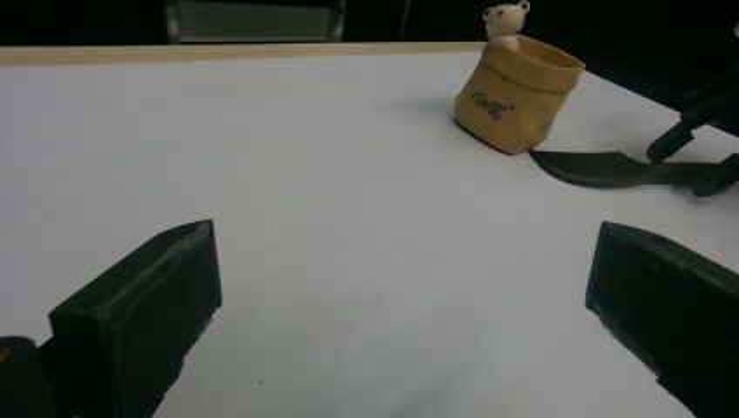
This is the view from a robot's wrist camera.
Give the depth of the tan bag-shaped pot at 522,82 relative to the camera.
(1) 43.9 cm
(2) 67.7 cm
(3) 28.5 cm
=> 3
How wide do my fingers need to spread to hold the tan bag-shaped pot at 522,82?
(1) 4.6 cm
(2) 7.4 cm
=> 2
